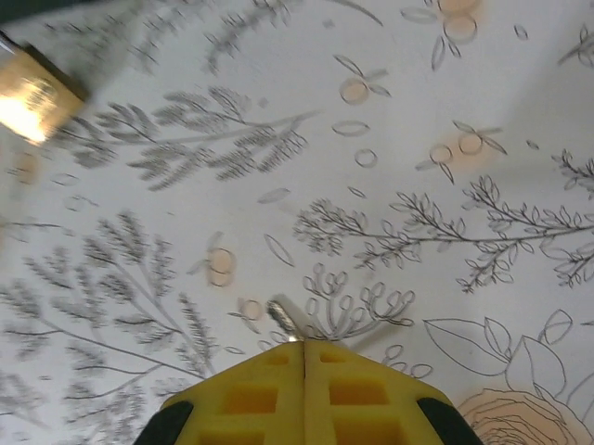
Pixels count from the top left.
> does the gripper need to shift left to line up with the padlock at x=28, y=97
yes
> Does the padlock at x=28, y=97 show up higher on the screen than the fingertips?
yes
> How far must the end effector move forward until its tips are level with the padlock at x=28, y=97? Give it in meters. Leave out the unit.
0.068
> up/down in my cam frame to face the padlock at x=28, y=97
up
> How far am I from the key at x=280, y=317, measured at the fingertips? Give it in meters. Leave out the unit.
0.030
